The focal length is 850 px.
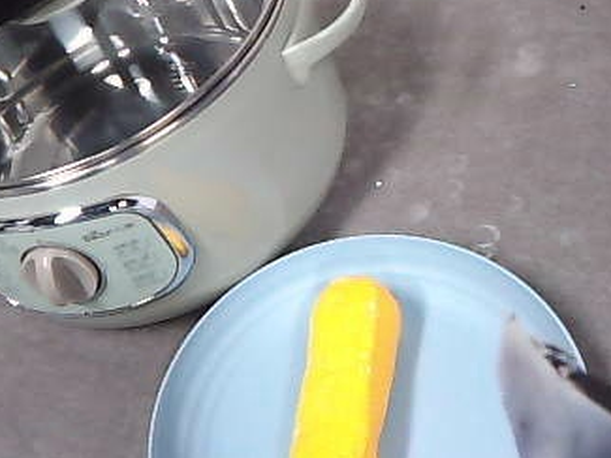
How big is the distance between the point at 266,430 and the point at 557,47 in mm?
290

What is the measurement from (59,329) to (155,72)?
0.18 m

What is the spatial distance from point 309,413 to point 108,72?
28.4 centimetres

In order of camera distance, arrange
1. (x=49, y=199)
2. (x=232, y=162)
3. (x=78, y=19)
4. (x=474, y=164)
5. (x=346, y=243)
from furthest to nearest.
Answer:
(x=78, y=19) → (x=474, y=164) → (x=346, y=243) → (x=232, y=162) → (x=49, y=199)

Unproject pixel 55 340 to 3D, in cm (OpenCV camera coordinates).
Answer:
(-14.8, 6.7, 49.5)

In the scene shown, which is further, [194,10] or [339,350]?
[194,10]

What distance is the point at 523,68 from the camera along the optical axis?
1.720 feet

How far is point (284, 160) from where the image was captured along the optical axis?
1.415 feet

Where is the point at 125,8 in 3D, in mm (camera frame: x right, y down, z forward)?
(-117, -143, 536)

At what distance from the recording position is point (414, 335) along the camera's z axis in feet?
1.40

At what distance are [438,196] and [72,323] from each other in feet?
0.74

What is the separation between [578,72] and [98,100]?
29.5 cm

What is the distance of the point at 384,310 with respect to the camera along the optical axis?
403 mm

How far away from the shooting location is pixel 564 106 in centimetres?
49.7

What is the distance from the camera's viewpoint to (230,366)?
17.27 inches

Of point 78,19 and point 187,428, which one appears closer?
point 187,428

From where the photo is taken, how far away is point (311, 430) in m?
0.37

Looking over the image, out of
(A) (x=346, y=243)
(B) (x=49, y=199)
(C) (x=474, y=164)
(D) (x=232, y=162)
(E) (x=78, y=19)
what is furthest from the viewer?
(E) (x=78, y=19)

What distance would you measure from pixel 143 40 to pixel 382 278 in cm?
23.3

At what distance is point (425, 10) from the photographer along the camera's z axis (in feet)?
1.92

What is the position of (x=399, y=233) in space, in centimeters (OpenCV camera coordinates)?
(5.1, 0.2, 47.4)

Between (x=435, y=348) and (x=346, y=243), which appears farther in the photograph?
(x=346, y=243)

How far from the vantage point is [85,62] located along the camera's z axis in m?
0.54
